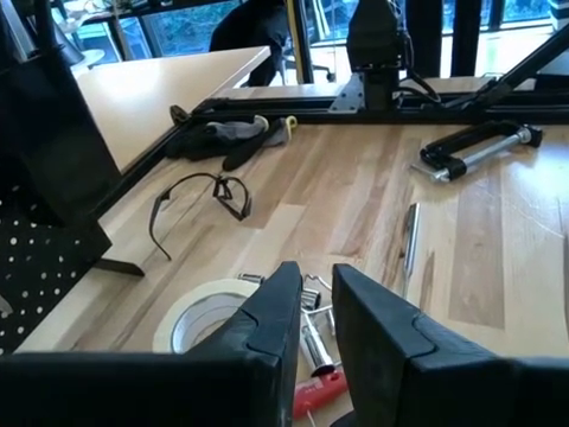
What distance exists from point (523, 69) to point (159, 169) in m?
0.59

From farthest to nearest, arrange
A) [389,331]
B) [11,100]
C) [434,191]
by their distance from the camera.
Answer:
[434,191]
[11,100]
[389,331]

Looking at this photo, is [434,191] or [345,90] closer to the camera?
[434,191]

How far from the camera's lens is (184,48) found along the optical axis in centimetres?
345.8

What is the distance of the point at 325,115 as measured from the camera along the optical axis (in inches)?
27.28

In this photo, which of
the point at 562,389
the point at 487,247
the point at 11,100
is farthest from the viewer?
the point at 487,247

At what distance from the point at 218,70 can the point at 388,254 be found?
87.4 centimetres

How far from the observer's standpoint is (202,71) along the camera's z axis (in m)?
1.14

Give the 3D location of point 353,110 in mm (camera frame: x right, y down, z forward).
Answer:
(120, -178, 671)

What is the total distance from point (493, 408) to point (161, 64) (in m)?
1.44

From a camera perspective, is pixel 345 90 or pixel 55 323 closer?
pixel 55 323

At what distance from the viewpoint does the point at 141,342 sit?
39.5 centimetres

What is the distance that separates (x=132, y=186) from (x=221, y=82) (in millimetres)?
477

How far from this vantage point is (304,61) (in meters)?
2.08

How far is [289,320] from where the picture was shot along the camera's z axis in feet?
0.24

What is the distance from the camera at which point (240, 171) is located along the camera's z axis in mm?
631

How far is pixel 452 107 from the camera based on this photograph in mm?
608

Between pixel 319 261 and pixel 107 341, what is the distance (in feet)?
0.81

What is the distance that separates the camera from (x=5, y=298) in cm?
36.9

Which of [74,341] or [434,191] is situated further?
[434,191]

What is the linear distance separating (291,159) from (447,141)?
0.23 m

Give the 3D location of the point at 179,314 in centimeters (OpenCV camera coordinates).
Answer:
(-10.1, 9.7, 36.3)

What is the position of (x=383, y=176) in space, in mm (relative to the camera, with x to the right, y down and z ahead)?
(138, -52, 543)
